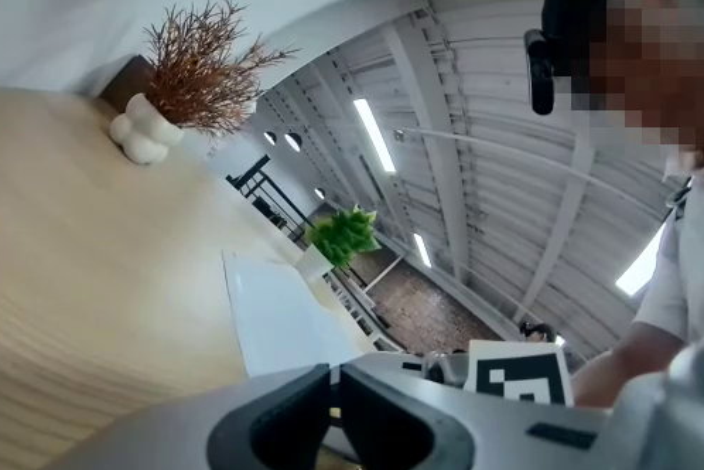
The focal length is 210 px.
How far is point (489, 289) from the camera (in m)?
3.776
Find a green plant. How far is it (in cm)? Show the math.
Position in the image: (344, 234)
Opposite edges: (320, 251), (375, 217)
Size in the image = √((375 - 320)² + (251 - 217)²) = 65 px
True size ≈ 19.5 cm
Distance = focal length × true size / size in the image = 210 × 19.5 / 65 = 63.0 cm
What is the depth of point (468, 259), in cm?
411.3
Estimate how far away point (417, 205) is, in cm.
412.8
